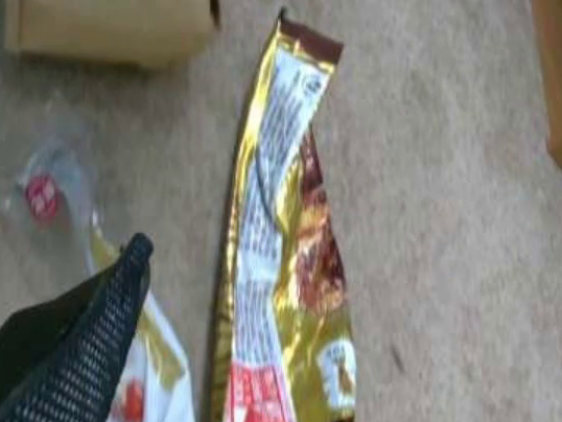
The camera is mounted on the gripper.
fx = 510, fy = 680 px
Need depth of the spot at (541, 396) from the camera.
[A] 0.224 m
[B] 0.072 m
[C] 0.394 m
[D] 0.127 m
C

Please report the distance between the lens and the gold snack wrapper at pixel (284, 263).
[A] 0.583 m
[B] 0.060 m
[C] 0.128 m
[D] 0.273 m
D

Between the spot at (518, 230) and the spot at (32, 393), which is nearer the lens?
[A] the spot at (518, 230)
[B] the spot at (32, 393)
B

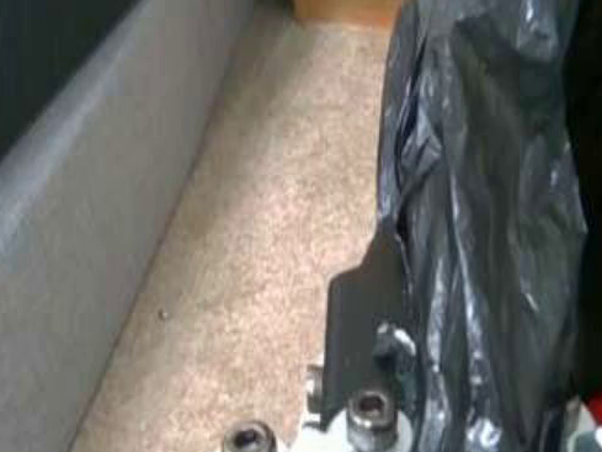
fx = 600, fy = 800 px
Need depth of the spot at (47, 361) from the camera.
[A] 0.483 m
[B] 0.814 m
A

Please report the distance between the lens and the spot at (177, 267).
[A] 0.625 m
[B] 0.421 m
[C] 0.930 m
A

Between the spot at (175, 243) and the spot at (181, 393), which is nearer the lens?
[A] the spot at (181, 393)
[B] the spot at (175, 243)
A

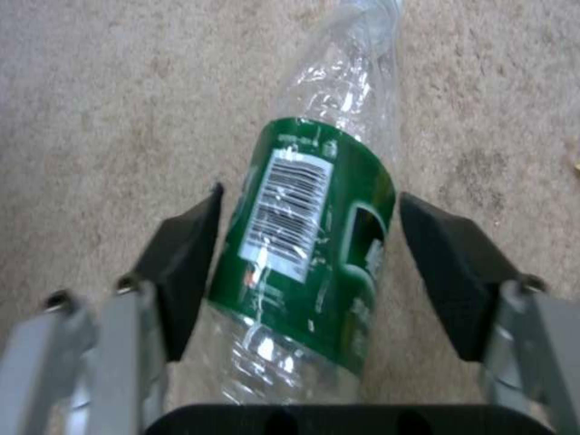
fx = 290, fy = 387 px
Need depth of the spot at (522, 48) from the camera.
[A] 0.371 m
[B] 0.811 m
[C] 0.078 m
[D] 0.170 m
D

Please report the distance between the lens and the spot at (417, 391).
[A] 0.139 m
[B] 0.046 m
[C] 0.080 m
A

Between the spot at (60, 162) and the spot at (342, 272), which is nearer the lens?
[A] the spot at (60, 162)
[B] the spot at (342, 272)
B

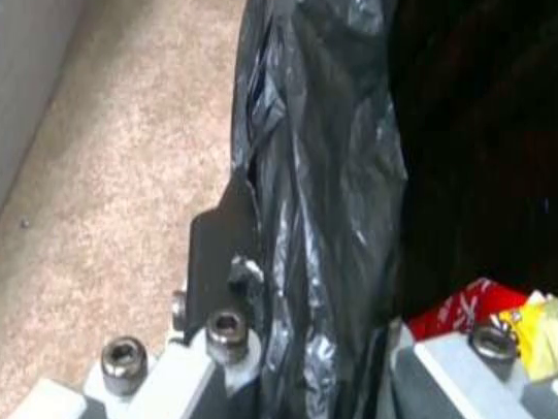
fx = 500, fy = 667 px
Need depth of the spot at (58, 147) from the camera.
[A] 0.269 m
[B] 0.881 m
[C] 0.594 m
[D] 0.400 m
C

Please report the distance between the lens and the spot at (67, 119).
[A] 0.622 m
[B] 1.265 m
A

Between the spot at (62, 358) and the spot at (95, 125), which is nearer the lens?
[A] the spot at (95, 125)
[B] the spot at (62, 358)
B

